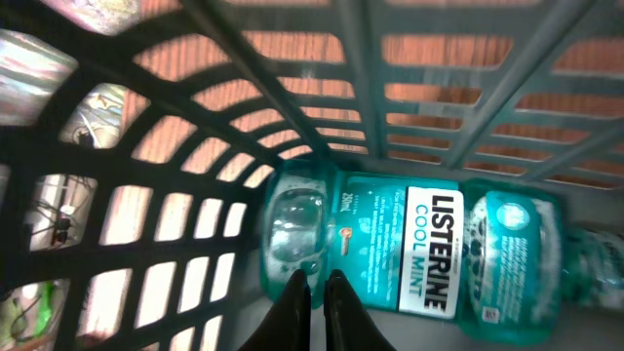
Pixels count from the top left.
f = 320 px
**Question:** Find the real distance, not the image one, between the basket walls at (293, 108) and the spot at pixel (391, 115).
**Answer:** ~4 cm.

